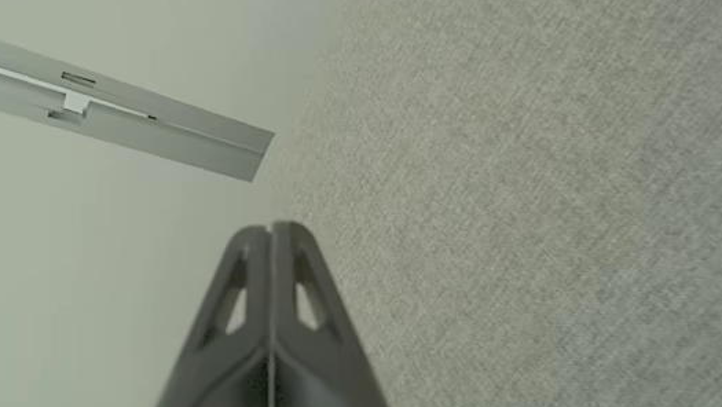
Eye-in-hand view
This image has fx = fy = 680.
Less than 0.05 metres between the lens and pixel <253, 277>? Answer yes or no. no
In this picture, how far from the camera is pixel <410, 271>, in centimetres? 25.0 centimetres.
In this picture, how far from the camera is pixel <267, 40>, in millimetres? Somewhere near 723 millimetres.
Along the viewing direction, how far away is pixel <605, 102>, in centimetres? Maybe 19.9 centimetres.
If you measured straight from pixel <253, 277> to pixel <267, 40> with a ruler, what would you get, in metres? My estimate is 0.666 metres.
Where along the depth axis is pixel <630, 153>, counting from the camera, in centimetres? The camera is 18.7 centimetres from pixel <630, 153>.
